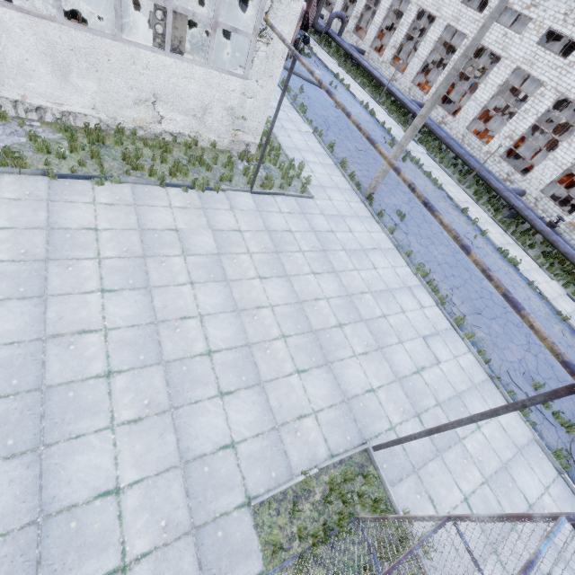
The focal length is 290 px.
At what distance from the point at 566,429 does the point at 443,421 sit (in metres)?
5.55

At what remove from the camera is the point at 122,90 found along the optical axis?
30.3 ft

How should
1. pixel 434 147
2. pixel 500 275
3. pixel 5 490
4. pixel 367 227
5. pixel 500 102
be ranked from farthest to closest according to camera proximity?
pixel 500 102
pixel 434 147
pixel 500 275
pixel 367 227
pixel 5 490

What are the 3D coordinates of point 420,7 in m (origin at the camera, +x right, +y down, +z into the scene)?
(13.71, -28.76, 29.55)

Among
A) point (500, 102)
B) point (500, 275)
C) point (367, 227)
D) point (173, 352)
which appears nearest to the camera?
point (173, 352)

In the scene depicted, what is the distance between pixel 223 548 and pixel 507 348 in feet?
39.2

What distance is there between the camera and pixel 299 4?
9.11 meters

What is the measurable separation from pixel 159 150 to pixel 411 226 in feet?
38.7

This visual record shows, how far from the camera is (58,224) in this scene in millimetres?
7184

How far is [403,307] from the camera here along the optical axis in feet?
34.2

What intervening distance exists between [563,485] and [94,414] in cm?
1242

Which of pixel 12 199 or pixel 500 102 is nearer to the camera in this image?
pixel 12 199

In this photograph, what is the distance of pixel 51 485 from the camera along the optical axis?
4.48m

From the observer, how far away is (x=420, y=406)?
809cm

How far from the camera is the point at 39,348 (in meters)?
5.49

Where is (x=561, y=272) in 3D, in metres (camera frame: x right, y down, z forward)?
(17.41, -0.94, 18.30)

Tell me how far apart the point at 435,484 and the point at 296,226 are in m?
8.68

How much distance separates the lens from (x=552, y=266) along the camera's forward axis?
1869cm

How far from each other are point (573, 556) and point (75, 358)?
1251 centimetres

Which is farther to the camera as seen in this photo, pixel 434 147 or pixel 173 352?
pixel 434 147

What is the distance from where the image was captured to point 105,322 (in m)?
6.21

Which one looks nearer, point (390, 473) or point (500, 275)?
point (390, 473)

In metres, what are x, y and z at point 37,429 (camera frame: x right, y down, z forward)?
(-4.18, 2.36, 4.80)
